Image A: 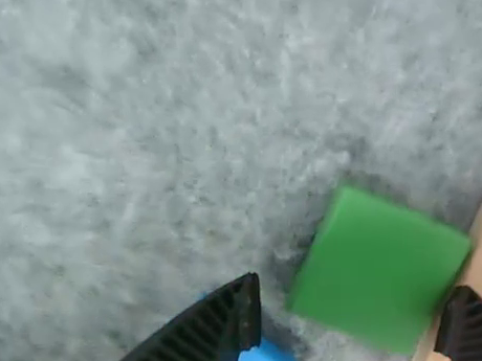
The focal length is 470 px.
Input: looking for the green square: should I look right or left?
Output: Right
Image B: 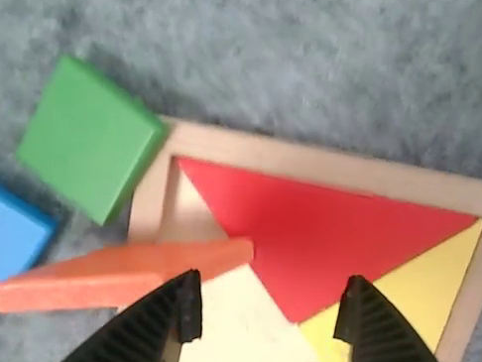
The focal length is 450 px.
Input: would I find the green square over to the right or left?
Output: Left
